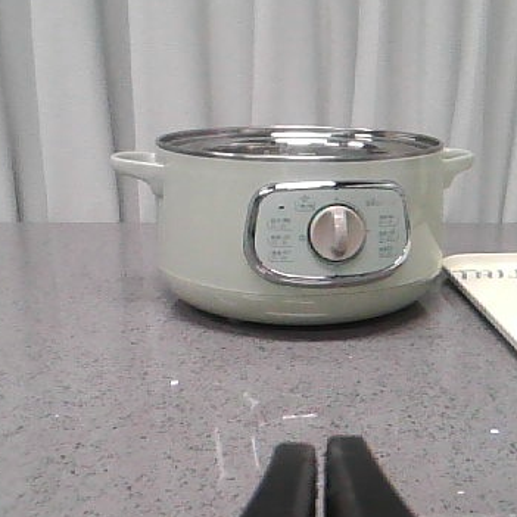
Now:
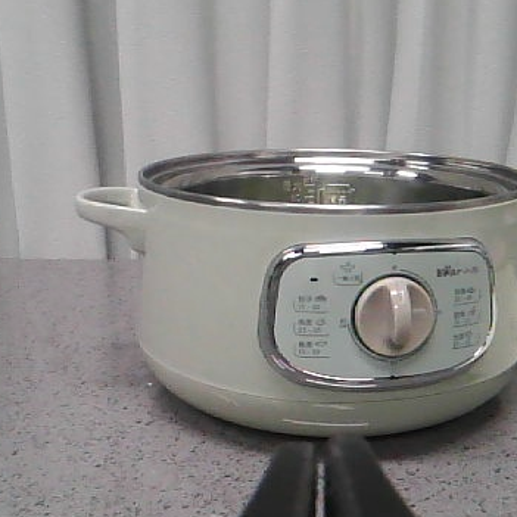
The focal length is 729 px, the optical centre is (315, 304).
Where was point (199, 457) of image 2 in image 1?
[203, 338]
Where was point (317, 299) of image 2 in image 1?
[284, 221]
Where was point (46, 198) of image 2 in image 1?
[70, 171]
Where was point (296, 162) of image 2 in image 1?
[273, 136]
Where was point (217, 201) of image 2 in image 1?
[214, 154]
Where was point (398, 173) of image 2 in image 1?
[349, 143]
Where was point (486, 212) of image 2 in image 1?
[403, 163]
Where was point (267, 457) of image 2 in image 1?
[252, 338]
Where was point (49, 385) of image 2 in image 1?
[89, 300]
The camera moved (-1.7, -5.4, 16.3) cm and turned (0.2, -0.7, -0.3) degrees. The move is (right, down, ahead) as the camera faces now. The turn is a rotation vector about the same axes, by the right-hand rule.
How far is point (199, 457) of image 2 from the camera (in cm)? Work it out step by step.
Match in image 1: (203, 338)
Lens distortion: small
With the camera's turn undone = (203, 338) rotated by (-0.2, 0.7, 0.3) degrees = (212, 340)
Disparity in y = 340 - 457 = -117 px
Pixels from centre = 340 - 304 = 36 px
Depth = (focal length · move down - pixels from centre · move ahead) / disparity = (729 · (-5.4) - 36 · 16.3) / (-117) = (-3936.6 - 586.8) / (-117) = -4523.4 / (-117) = 38.7 cm
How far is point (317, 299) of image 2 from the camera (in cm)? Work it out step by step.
Match in image 1: (284, 221)
Lens distortion: small
With the camera's turn undone = (284, 221) rotated by (-0.2, 0.7, 0.3) degrees = (293, 223)
Disparity in y = 223 - 299 = -76 px
Pixels from centre = 223 - 304 = -81 px
Depth = (focal length · move down - pixels from centre · move ahead) / disparity = (729 · (-5.4) - (-81) · 16.3) / (-76) = (-3936.6 - (-1320.3)) / (-76) = -2616.3 / (-76) = 34.4 cm
